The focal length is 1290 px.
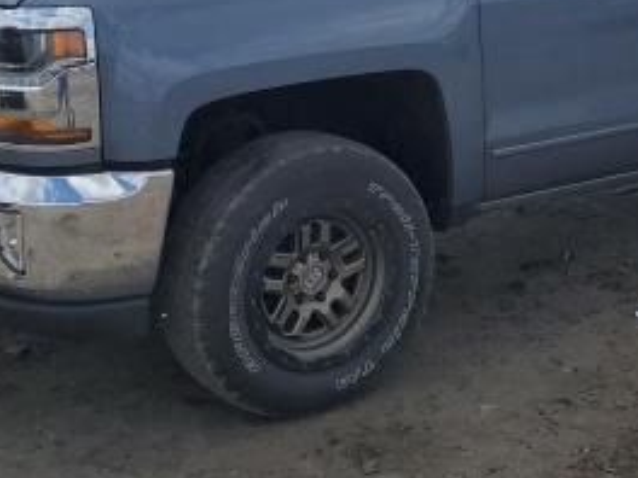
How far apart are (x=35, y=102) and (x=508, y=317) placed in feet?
7.10

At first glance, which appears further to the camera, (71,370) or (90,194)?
(71,370)

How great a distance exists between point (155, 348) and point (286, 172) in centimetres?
119

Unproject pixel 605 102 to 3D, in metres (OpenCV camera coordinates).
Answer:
(1.00, -0.48, 4.45)

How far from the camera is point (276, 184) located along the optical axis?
3801 mm

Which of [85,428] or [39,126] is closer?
[39,126]

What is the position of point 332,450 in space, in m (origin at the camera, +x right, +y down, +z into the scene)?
(0.04, 0.63, 3.92)

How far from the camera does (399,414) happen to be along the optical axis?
163 inches

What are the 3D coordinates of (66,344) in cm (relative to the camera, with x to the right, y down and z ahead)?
(-90, 37, 478)

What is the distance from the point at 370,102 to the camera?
4.25 meters

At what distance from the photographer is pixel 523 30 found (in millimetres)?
4173

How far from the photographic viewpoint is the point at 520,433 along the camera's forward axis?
13.1ft

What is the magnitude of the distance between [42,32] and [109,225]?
1.79ft

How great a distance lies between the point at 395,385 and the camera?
14.3 feet

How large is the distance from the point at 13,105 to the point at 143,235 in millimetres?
493

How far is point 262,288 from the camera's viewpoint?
12.9 ft

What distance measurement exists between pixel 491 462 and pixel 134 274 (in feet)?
3.84

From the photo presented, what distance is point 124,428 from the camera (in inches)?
162

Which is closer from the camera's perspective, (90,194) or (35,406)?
(90,194)

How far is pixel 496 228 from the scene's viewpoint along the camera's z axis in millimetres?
5986

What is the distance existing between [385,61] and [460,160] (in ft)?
1.59
